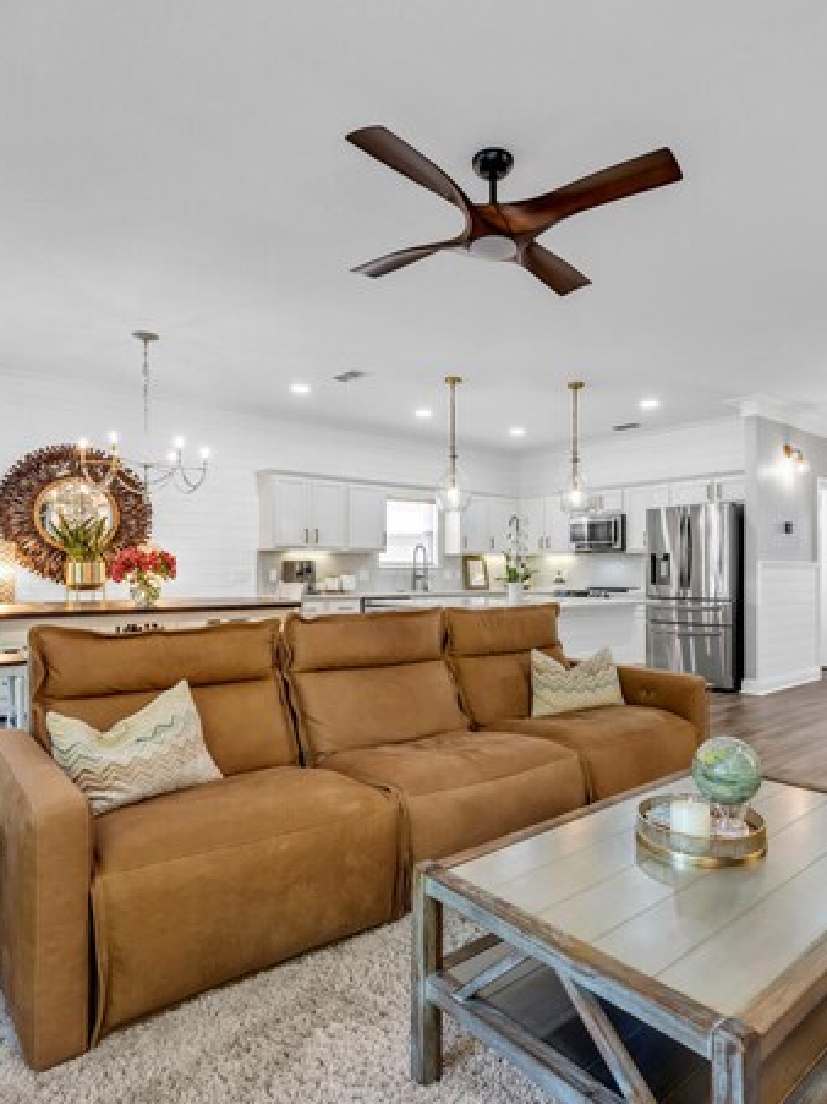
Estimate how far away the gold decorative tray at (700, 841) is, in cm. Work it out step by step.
Endpoints: (635, 827), (767, 834)
Real span ~ 33.3 cm
Apparent span = sqrt((767 - 635)**2 + (834 - 827)**2) = 132 px
Focal length ~ 720 px
Depth = focal length * real span / apparent span = 720 * 33.3 / 132 = 181.6 cm
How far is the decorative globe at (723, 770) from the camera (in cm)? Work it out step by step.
Endpoints: (691, 770), (763, 770)
Real span ~ 18.8 cm
Apparent span = 763 - 691 = 72 px
Depth = focal length * real span / apparent span = 720 * 18.8 / 72 = 188.0 cm
